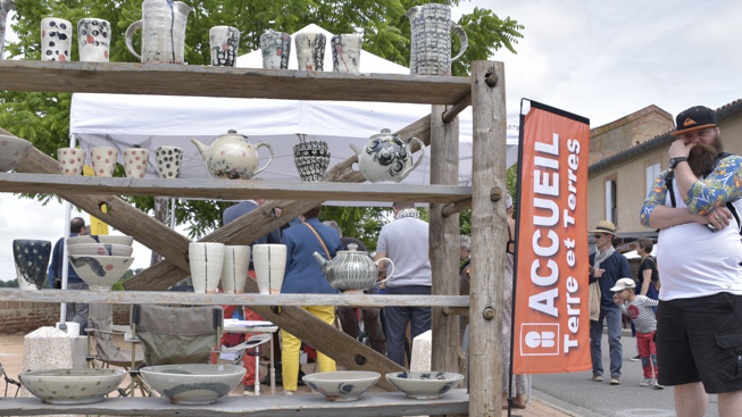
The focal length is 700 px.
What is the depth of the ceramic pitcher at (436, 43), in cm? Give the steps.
Endpoints: (436, 3), (436, 75)
Actual size ~ 28.2 cm
Apparent size = 75 - 3 = 72 px
Depth = focal length * actual size / apparent size = 700 * 28.2 / 72 = 274.2 cm
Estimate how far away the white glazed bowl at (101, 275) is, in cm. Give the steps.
Endpoints: (68, 258), (133, 259)
Actual size ~ 24.7 cm
Apparent size = sqrt((133 - 68)**2 + (259 - 258)**2) = 65 px
Depth = focal length * actual size / apparent size = 700 * 24.7 / 65 = 266.0 cm
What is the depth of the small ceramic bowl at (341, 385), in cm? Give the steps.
Endpoints: (303, 379), (379, 379)
Actual size ~ 29.7 cm
Apparent size = 379 - 303 = 76 px
Depth = focal length * actual size / apparent size = 700 * 29.7 / 76 = 273.6 cm
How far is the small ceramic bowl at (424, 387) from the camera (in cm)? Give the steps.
Endpoints: (385, 378), (463, 378)
Actual size ~ 31.2 cm
Apparent size = 463 - 385 = 78 px
Depth = focal length * actual size / apparent size = 700 * 31.2 / 78 = 280.0 cm
